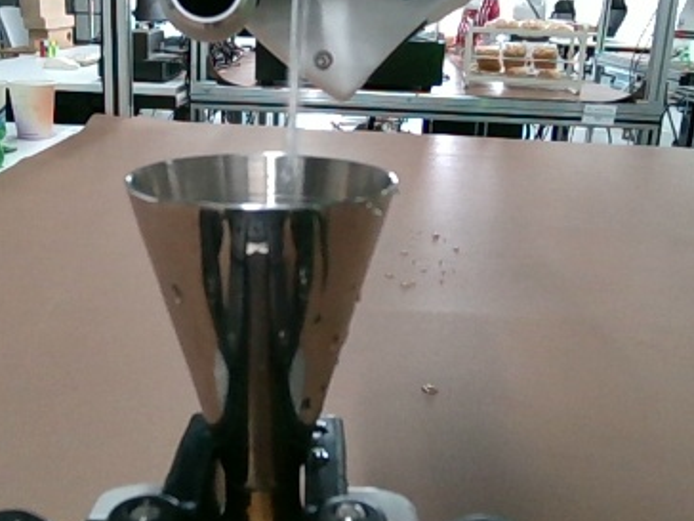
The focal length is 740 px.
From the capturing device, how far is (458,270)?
64.3 cm

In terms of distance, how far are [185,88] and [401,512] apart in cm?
185.4

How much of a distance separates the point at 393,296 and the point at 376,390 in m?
0.145

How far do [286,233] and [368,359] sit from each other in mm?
370

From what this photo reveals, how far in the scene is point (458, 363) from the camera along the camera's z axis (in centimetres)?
48.2

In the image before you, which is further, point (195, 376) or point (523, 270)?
point (523, 270)

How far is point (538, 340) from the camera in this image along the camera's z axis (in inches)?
20.49

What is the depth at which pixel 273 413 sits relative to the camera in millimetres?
135

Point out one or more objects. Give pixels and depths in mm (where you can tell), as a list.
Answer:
- thin stream (300, 25)
- jigger (262, 292): 121 mm

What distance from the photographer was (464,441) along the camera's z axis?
1.304ft

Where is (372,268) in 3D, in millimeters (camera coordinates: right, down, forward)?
(21, 6, 638)

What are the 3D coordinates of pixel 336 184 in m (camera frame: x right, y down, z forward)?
(-0.002, -0.015, 0.147)

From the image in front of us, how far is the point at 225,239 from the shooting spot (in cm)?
11.7

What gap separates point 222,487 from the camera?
149 mm

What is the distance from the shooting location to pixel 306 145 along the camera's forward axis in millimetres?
1128

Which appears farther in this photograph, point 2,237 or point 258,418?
point 2,237

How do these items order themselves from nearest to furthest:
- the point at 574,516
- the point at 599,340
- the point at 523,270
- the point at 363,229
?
the point at 363,229 < the point at 574,516 < the point at 599,340 < the point at 523,270

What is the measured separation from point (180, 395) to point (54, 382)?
0.247ft
